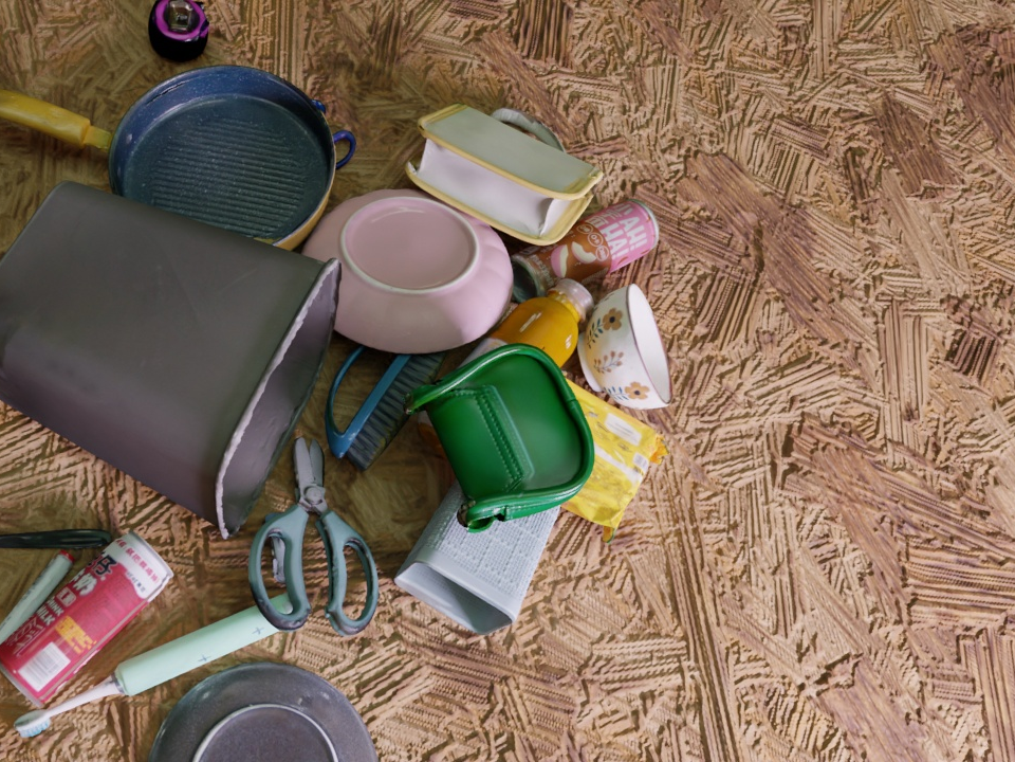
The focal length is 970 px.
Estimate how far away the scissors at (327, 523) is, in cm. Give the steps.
Edge pixels: (294, 443), (375, 610)
True size across the view ≈ 15.0 cm
Apparent size = sqrt((375 - 294)^2 + (610 - 443)^2) = 186 px
Depth = focal length * true size / apparent size = 970 * 15.0 / 186 = 78.2 cm
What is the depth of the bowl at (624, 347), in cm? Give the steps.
Edge pixels: (630, 284), (630, 408)
True size across the view ≈ 11.2 cm
Apparent size = 408 - 284 = 124 px
Depth = focal length * true size / apparent size = 970 * 11.2 / 124 = 87.6 cm
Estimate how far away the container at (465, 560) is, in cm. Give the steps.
Edge pixels: (531, 514), (483, 634)
True size across the view ≈ 10.5 cm
Apparent size = sqrt((531 - 483)^2 + (634 - 514)^2) = 129 px
Depth = focal length * true size / apparent size = 970 * 10.5 / 129 = 79.0 cm
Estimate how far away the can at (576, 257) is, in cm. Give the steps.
Edge pixels: (512, 290), (657, 221)
True size across the view ≈ 15.2 cm
Apparent size = sqrt((657 - 512)^2 + (290 - 221)^2) = 161 px
Depth = focal length * true size / apparent size = 970 * 15.2 / 161 = 91.6 cm
